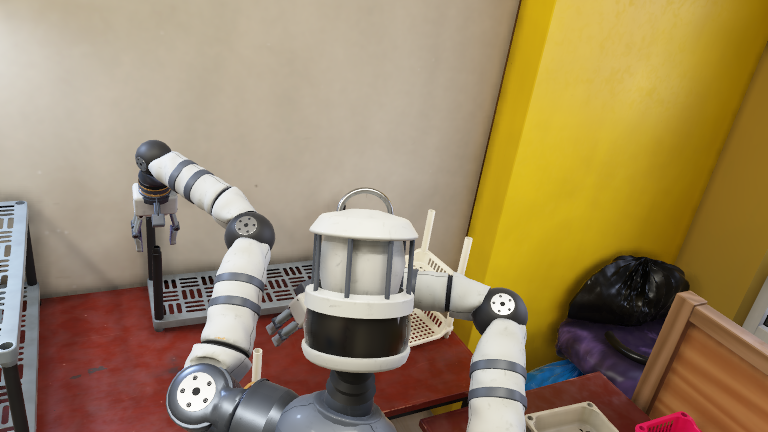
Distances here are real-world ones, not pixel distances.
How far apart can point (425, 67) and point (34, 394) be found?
1210 mm

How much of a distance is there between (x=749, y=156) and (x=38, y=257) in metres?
2.28

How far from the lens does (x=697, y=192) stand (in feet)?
7.30

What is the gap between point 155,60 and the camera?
4.317 ft

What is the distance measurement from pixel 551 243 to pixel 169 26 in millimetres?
1367

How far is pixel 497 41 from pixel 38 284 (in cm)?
138.2

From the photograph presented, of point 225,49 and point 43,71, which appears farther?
point 225,49

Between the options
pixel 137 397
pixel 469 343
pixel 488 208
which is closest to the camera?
pixel 137 397

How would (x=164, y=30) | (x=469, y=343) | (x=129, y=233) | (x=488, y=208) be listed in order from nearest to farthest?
(x=164, y=30)
(x=129, y=233)
(x=488, y=208)
(x=469, y=343)

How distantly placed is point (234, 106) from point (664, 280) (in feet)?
5.48

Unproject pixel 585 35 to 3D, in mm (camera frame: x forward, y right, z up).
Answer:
(1637, 571, 512)

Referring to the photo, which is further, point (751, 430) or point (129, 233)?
point (129, 233)

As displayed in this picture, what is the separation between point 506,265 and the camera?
193.9 cm

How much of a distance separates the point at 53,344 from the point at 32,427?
1.041 ft

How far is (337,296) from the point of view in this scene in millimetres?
725

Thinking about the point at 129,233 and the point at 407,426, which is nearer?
the point at 129,233

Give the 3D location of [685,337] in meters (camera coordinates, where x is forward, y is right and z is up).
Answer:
(1.373, 0.717, -0.289)

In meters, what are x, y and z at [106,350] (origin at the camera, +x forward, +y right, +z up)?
(1.318, -0.633, -0.307)

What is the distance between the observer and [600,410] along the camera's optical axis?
1441 mm

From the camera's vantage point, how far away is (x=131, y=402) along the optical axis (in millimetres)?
1193

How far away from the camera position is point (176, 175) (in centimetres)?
107.4

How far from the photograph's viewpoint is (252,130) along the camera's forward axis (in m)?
1.49

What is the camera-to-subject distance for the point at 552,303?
2.15 m
